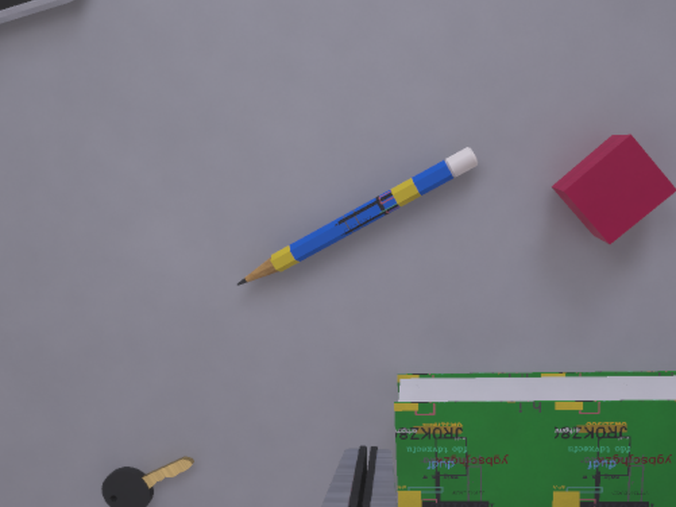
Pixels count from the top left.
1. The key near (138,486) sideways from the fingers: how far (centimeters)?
left 13.4 centimeters
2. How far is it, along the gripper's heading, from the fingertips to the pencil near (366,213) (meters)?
0.110 meters
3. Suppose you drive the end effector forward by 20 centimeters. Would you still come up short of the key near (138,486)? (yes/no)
no
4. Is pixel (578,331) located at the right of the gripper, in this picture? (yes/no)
yes
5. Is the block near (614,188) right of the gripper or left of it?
right
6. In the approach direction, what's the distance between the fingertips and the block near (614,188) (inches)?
3.8 inches
